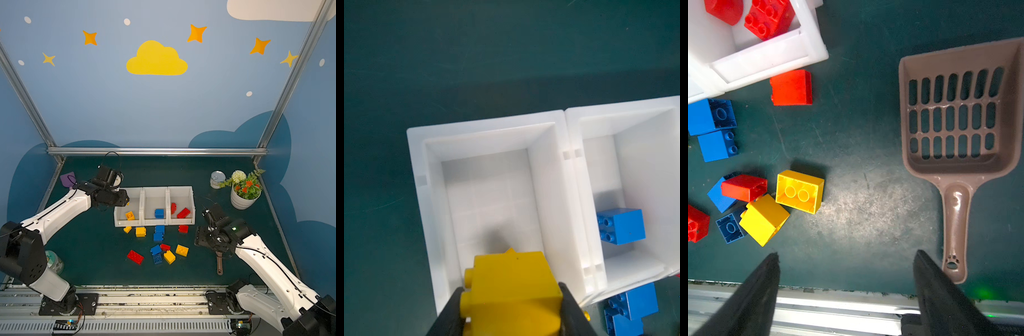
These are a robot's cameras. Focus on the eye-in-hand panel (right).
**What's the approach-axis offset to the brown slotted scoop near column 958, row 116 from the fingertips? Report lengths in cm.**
11 centimeters

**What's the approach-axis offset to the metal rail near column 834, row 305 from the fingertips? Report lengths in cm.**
7 centimeters

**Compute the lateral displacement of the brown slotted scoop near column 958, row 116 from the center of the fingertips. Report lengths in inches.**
right by 4 inches

